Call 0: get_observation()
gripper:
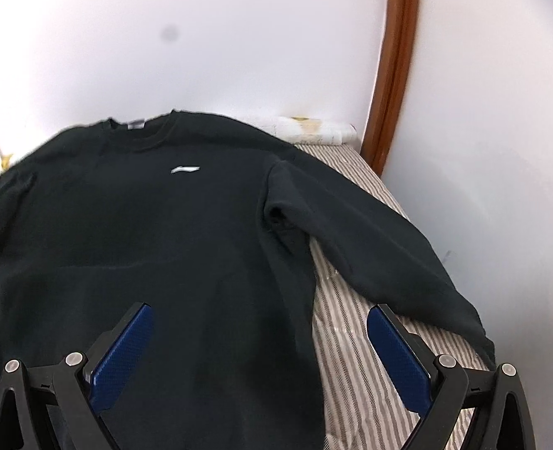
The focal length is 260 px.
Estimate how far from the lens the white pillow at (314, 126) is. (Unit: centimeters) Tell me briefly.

52.1 centimetres.

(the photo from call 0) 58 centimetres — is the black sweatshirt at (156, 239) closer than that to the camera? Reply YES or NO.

YES

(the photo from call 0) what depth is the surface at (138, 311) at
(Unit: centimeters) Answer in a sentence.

The depth is 9.5 centimetres.

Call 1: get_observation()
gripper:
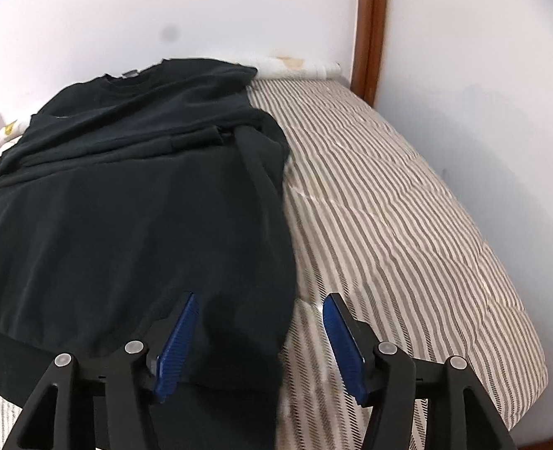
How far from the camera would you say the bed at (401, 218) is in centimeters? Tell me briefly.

Roughly 22.5 centimetres from the viewpoint.

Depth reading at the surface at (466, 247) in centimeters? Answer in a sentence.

The camera is 20.5 centimetres from the surface at (466, 247).

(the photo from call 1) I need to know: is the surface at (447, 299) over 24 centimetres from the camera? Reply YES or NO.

NO

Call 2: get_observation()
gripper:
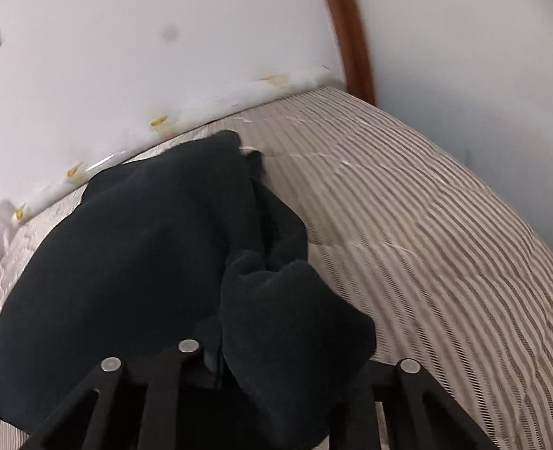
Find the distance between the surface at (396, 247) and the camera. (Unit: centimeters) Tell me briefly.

Maybe 19.4 centimetres.

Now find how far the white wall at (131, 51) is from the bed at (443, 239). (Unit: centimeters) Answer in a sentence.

They're about 58.0 centimetres apart.

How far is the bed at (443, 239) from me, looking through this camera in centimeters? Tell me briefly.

18.7 centimetres, roughly.

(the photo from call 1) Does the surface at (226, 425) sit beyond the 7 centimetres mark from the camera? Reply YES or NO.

YES

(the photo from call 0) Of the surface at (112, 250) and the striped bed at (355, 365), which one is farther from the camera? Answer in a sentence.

It's the surface at (112, 250).

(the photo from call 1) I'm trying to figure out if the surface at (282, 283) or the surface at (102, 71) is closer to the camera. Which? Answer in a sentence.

The surface at (282, 283) is closer to the camera.

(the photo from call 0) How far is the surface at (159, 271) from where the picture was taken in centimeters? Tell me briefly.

Depth: 25.1 centimetres.

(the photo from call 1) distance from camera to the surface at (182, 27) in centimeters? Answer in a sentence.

It's roughly 42.7 centimetres from the lens.

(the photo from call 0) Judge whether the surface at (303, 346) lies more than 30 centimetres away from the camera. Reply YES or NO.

NO

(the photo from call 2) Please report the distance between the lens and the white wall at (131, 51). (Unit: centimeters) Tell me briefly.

37.3 centimetres or so.

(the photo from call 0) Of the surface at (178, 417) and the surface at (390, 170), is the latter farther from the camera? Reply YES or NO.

YES

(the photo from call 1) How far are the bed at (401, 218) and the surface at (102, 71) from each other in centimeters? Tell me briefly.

Estimated: 66.6 centimetres.

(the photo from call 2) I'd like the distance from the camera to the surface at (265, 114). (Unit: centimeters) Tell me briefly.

Estimated at 46.0 centimetres.

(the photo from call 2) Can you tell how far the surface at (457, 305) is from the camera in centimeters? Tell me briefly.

14.5 centimetres.

